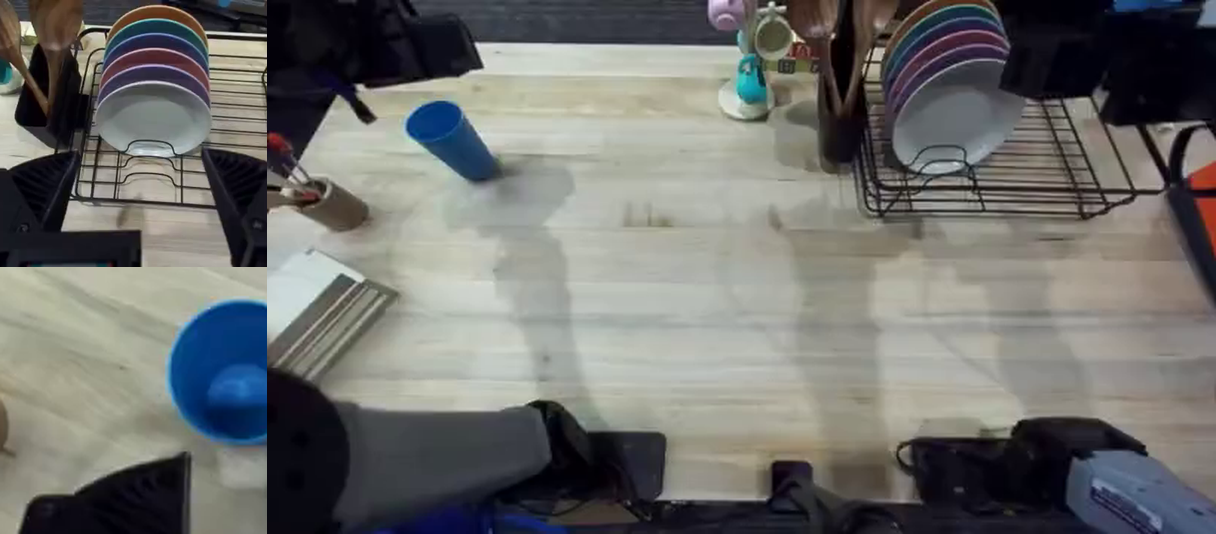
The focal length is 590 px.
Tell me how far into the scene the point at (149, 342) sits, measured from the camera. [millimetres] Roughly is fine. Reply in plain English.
The point at (149, 342) sits 423 millimetres from the camera.
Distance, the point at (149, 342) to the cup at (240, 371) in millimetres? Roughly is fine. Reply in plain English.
The estimated distance from the cup at (240, 371) to the point at (149, 342) is 68 millimetres.
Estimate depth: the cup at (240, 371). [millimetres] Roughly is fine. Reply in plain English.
The depth of the cup at (240, 371) is 405 millimetres.
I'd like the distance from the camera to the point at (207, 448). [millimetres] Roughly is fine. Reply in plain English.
Looking through the camera, the point at (207, 448) is about 402 millimetres away.
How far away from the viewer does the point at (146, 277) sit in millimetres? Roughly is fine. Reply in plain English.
From the viewpoint of this photo, the point at (146, 277) is 431 millimetres away.
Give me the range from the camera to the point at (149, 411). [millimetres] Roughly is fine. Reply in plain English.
From the look of it, the point at (149, 411) is 415 millimetres from the camera.
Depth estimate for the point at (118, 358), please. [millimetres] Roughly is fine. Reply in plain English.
The estimated depth of the point at (118, 358) from the camera is 426 millimetres.
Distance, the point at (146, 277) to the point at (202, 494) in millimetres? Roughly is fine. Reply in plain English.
The Euclidean distance from the point at (146, 277) to the point at (202, 494) measures 160 millimetres.
